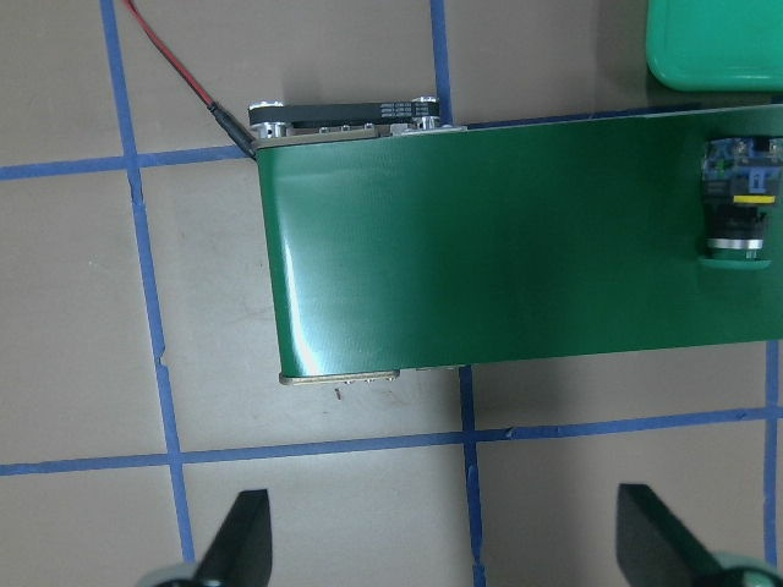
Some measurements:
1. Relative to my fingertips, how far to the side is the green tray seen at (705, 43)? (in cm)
20.9 cm right
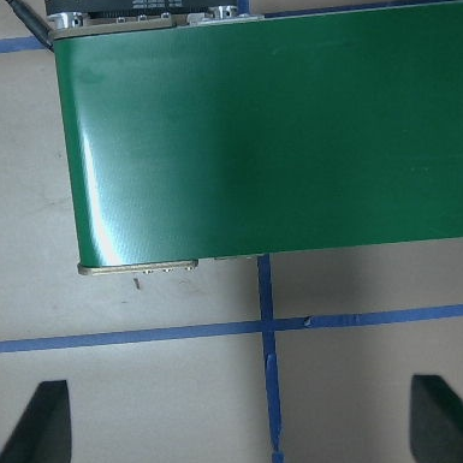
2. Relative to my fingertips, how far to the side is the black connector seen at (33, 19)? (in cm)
13.2 cm left
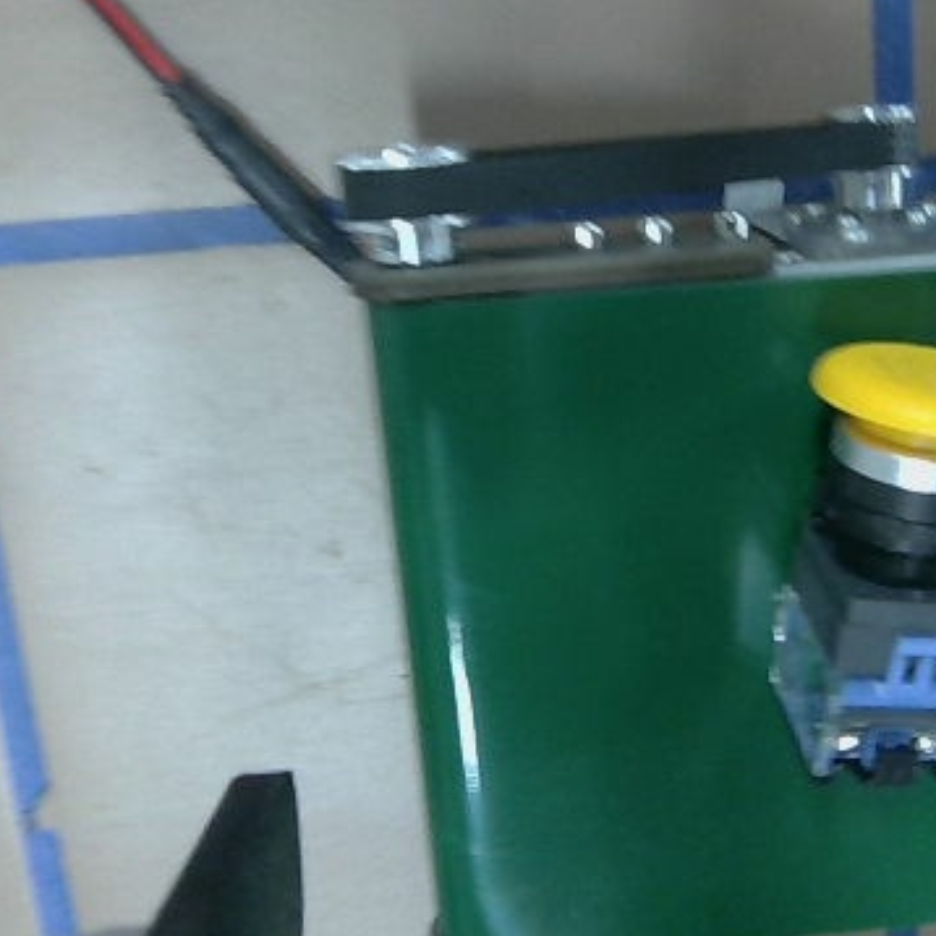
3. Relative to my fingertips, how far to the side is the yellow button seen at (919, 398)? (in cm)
5.2 cm right
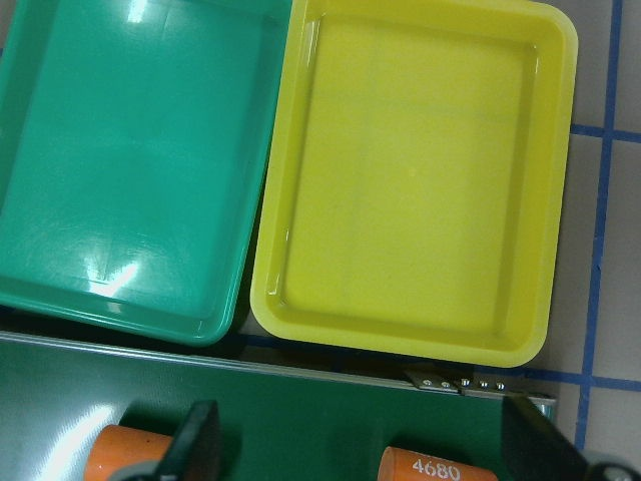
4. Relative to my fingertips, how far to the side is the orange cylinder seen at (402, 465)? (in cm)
4.6 cm right
